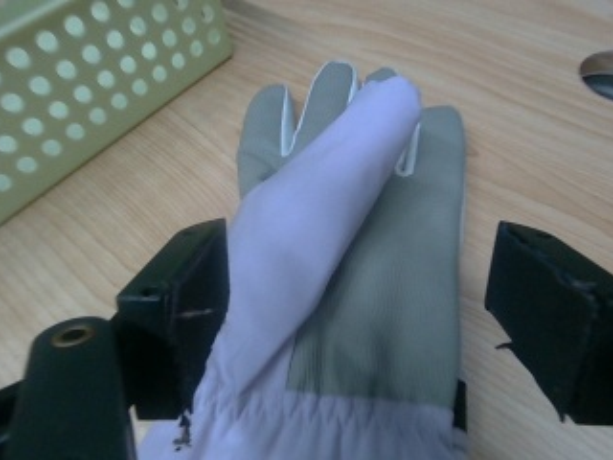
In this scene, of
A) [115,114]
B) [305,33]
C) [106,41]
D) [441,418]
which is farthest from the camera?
[305,33]

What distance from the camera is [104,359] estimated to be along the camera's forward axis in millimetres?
61

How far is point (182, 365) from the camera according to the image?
0.074m

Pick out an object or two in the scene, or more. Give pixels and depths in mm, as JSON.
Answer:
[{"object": "glove", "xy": [343, 209], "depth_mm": 153}]

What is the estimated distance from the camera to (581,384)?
0.226ft

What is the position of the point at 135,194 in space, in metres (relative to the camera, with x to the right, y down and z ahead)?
(-0.094, -0.019, 0.231)

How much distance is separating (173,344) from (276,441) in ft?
0.243

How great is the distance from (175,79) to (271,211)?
0.151 metres

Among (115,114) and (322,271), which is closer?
(322,271)

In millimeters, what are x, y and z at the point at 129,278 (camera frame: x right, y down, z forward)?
(-85, 24, 202)

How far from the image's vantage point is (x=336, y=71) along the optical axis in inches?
9.20

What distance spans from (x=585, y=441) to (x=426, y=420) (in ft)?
0.205

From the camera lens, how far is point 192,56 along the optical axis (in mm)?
262

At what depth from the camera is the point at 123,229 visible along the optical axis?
0.718 feet

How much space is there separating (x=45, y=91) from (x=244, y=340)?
0.544ft

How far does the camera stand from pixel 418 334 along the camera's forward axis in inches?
5.83

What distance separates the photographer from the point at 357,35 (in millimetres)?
288
